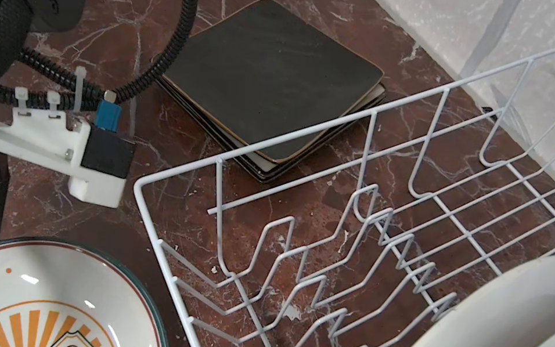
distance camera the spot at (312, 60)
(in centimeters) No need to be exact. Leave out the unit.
49
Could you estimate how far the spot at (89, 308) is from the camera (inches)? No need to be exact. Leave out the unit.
12
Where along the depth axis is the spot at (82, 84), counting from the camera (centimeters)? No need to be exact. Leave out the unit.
25
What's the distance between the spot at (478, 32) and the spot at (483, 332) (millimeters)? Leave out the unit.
522
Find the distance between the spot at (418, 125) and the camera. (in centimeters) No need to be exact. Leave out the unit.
51
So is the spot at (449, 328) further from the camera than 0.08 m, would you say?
Yes
